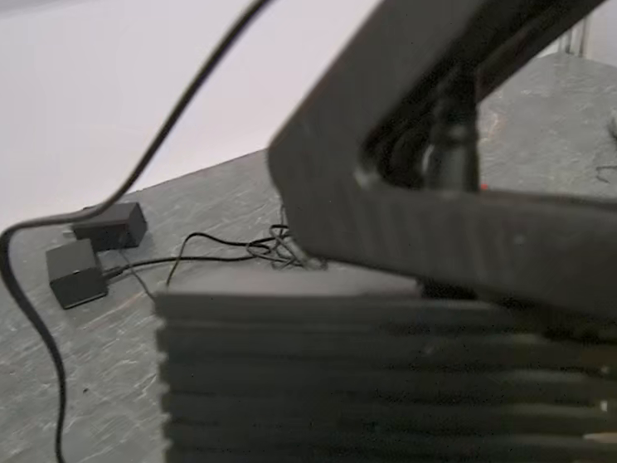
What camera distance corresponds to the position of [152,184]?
647 mm

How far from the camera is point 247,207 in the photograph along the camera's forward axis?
1.816ft

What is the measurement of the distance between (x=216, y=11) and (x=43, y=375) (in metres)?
0.390

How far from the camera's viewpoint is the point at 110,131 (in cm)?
62.2

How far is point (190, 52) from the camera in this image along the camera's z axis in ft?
2.079

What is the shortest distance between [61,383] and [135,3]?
1.195ft

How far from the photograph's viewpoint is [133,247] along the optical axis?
1.713 ft

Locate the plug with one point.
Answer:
(450, 157)

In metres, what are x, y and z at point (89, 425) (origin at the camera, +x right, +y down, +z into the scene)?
(-0.131, 0.112, 0.352)

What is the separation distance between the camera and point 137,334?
418mm

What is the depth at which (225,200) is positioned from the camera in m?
0.573

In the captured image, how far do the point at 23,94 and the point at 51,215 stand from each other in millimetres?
108

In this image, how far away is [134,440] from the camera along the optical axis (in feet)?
1.097

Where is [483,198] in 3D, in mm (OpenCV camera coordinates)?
(20, -3, 61)
